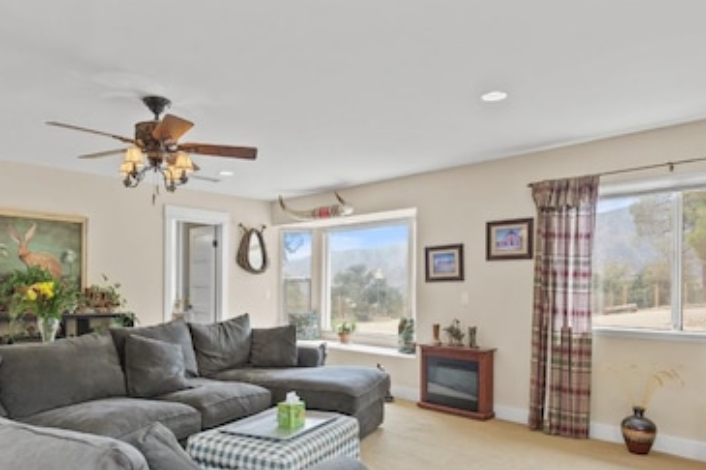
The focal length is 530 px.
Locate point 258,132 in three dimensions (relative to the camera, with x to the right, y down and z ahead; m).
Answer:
(-0.77, -0.79, 4.25)

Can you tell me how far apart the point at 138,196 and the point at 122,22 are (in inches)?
146

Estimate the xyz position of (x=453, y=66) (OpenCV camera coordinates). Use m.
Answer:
(0.54, -0.92, 3.12)

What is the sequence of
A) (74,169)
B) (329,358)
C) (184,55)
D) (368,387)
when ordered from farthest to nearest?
(329,358) > (74,169) > (368,387) > (184,55)

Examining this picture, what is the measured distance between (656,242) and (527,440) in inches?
74.8

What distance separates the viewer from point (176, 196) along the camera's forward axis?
6.33 metres

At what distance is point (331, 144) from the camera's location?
4.65m

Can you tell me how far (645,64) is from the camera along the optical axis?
3188 millimetres

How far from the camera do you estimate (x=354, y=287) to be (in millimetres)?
6744

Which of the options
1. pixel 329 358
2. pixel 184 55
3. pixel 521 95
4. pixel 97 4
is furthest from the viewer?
pixel 329 358

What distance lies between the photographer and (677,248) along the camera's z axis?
14.2ft

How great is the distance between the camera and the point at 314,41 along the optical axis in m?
2.78

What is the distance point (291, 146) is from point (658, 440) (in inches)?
149

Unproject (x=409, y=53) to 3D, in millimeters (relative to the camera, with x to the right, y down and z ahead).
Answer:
(280, -939, 2945)

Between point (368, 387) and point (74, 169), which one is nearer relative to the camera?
point (368, 387)

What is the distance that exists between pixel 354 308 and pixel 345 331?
1.13ft

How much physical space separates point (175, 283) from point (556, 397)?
4.63 meters

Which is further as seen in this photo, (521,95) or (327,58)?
(521,95)

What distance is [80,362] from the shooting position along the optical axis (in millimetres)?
3401

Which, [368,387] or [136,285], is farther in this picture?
[136,285]

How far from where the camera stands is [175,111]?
12.1 ft

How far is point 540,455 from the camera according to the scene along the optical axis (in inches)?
155

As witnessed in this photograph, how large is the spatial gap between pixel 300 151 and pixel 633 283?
9.95 feet
